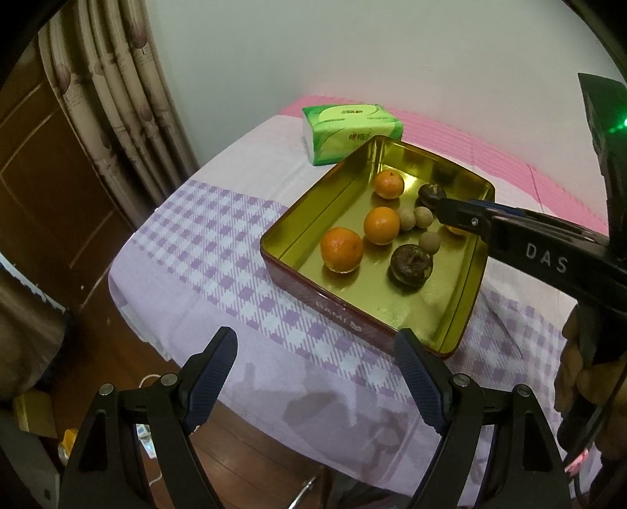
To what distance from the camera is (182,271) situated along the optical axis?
0.801 feet

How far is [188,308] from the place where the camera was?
220mm

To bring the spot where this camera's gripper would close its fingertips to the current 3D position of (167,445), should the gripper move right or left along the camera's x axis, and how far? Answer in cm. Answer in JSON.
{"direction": "left", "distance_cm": 3.9}

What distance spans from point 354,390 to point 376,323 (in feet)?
0.210

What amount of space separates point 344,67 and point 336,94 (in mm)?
82

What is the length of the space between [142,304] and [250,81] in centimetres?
66.6

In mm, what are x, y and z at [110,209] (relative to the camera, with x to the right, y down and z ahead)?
(-967, -264, 813)

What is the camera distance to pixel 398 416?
157 millimetres

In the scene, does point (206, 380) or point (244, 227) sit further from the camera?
point (244, 227)

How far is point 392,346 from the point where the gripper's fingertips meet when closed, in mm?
71

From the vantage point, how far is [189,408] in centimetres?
6.0

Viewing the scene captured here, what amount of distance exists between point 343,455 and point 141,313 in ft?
0.817

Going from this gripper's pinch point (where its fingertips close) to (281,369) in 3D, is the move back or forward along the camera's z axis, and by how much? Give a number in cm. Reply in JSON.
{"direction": "forward", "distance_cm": 5.6}

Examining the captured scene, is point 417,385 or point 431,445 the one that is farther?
point 431,445

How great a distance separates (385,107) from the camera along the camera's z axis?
455mm

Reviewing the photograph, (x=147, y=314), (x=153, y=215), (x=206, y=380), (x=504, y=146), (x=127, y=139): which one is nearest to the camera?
(x=206, y=380)

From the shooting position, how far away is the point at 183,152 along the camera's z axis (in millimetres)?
906

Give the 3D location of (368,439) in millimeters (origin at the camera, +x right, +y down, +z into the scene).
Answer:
(41, 135, 149)

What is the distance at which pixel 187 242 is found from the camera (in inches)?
10.49

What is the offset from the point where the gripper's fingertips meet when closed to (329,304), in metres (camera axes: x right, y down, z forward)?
(0.010, -0.006, 0.046)

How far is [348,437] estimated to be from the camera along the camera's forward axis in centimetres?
15.2

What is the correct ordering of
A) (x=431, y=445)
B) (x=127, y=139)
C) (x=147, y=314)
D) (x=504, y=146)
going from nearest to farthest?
(x=431, y=445) → (x=147, y=314) → (x=504, y=146) → (x=127, y=139)

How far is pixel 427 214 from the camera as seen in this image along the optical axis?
9.39 inches

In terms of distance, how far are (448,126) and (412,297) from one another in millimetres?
434

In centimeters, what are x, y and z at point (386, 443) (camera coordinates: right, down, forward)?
(5.5, 13.9, 14.6)

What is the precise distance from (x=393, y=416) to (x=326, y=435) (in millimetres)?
54

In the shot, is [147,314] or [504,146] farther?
[504,146]
